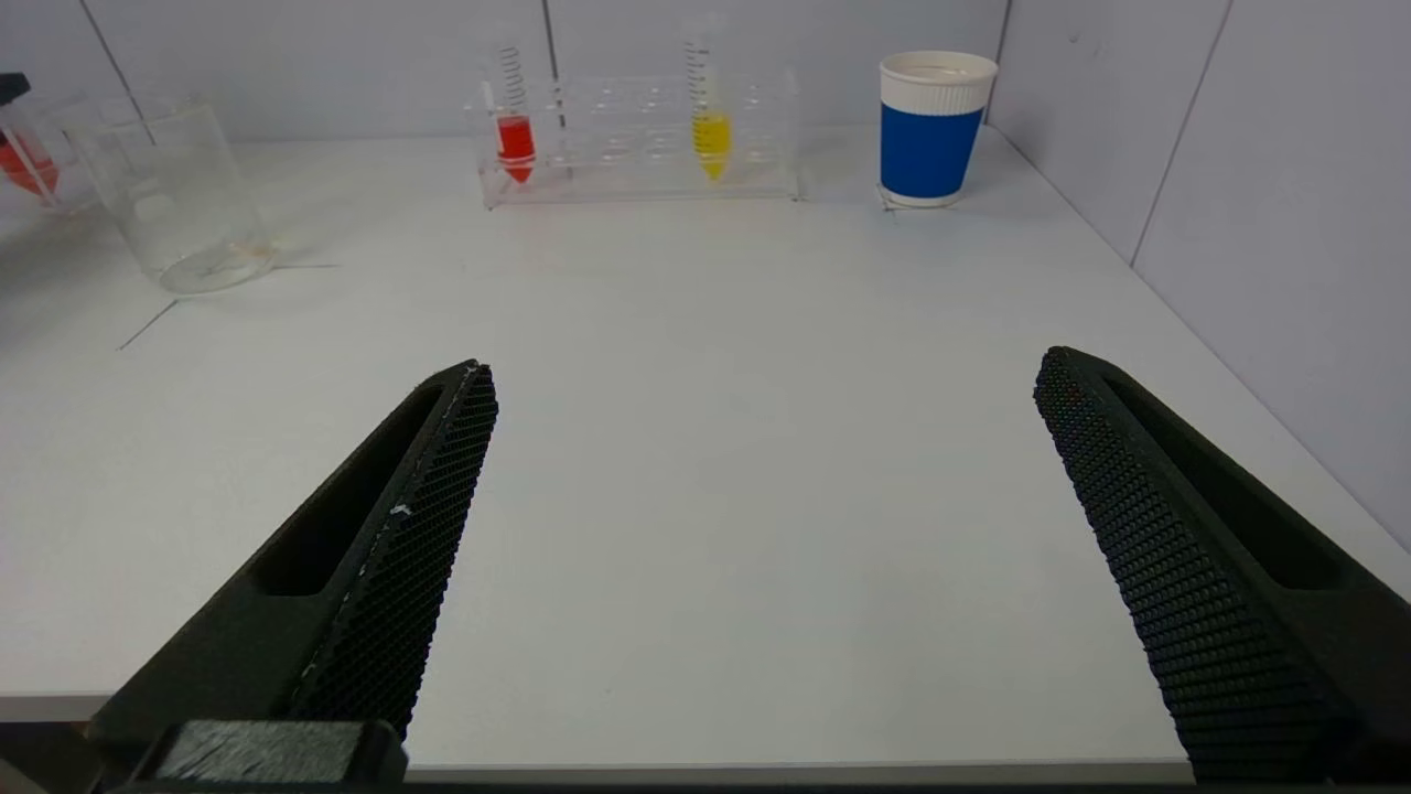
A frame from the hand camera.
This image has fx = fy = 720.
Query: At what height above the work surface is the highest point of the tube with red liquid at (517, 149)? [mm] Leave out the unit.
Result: 106
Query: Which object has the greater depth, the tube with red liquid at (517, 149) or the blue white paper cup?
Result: tube with red liquid
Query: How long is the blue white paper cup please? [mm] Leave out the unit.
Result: 109
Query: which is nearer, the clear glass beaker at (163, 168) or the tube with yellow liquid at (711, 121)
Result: clear glass beaker
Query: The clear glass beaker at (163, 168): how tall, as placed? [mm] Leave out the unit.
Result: 104
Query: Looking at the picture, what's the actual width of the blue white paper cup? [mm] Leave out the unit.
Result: 64
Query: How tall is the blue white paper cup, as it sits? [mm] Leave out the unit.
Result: 93
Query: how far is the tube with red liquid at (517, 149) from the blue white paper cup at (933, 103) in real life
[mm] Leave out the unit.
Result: 297
